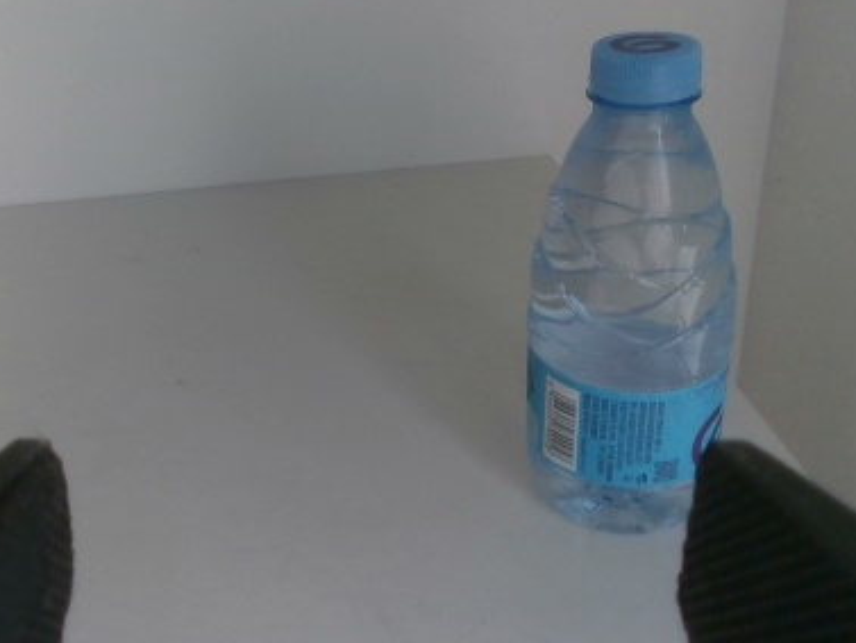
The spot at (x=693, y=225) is 4 inches above the table.
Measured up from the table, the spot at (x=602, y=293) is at 3 inches.
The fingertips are 7 inches off the table.
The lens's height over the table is 10 inches.
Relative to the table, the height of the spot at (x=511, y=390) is 0 inches.
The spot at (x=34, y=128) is 2 inches above the table.
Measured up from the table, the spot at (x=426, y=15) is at 4 inches.
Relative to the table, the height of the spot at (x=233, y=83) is 3 inches.
